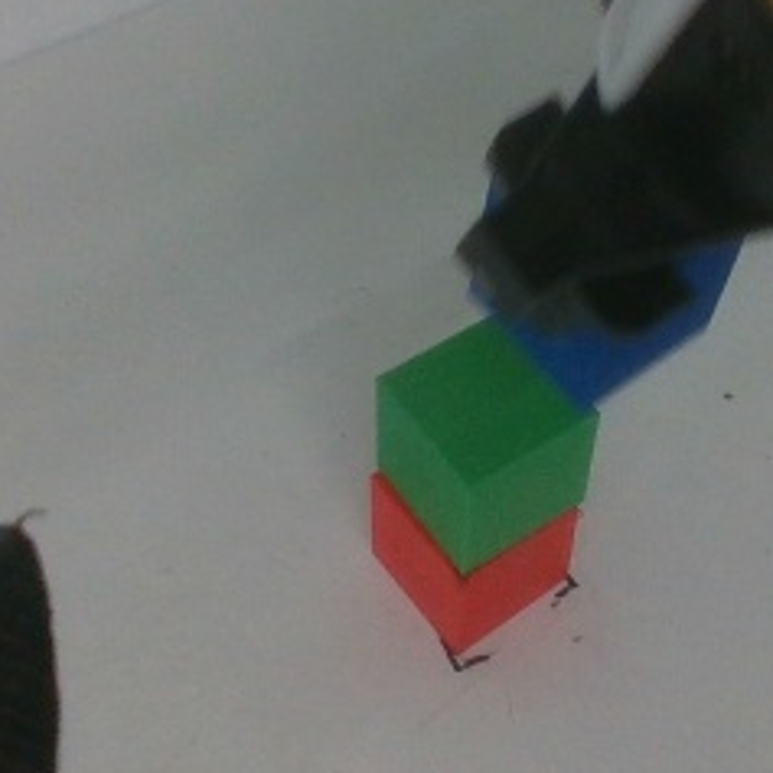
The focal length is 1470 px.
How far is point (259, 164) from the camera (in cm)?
65.3
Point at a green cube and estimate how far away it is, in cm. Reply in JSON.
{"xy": [487, 435], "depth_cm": 44.1}
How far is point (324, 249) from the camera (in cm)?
62.0
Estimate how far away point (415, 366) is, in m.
0.458
